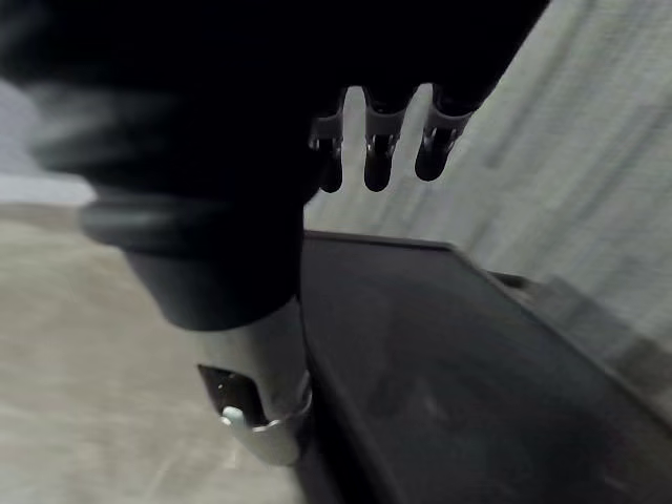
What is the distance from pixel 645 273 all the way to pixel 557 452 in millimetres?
510

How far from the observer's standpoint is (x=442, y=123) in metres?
0.13

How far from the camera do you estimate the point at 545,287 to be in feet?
1.99

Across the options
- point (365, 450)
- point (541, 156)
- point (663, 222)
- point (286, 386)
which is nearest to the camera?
point (286, 386)

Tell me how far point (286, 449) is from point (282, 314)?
5.3cm

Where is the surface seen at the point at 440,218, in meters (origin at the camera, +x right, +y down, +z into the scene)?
(0.274, -0.110, 0.772)

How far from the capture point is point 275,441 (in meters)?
0.09

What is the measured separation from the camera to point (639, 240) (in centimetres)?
50.6

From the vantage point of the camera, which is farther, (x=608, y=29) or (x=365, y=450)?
(x=608, y=29)

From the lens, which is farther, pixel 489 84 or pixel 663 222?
pixel 663 222

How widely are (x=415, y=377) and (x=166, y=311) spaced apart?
0.17 m

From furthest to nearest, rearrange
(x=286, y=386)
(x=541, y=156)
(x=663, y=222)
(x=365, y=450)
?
(x=541, y=156) → (x=663, y=222) → (x=365, y=450) → (x=286, y=386)

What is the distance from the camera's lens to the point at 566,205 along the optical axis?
22.88 inches

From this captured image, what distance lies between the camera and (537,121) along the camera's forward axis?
0.62m

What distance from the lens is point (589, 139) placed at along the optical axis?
1.819 ft

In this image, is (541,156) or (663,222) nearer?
(663,222)

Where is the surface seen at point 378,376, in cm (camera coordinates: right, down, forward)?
(3.1, 7.0, 19.5)

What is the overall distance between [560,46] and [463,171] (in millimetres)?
271

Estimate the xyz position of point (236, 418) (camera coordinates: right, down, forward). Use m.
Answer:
(-0.024, 0.040, 0.082)

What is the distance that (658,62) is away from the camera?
0.48 meters

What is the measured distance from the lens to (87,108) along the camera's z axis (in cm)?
4.1

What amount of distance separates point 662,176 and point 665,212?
56 mm

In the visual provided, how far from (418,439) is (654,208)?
60.0 centimetres
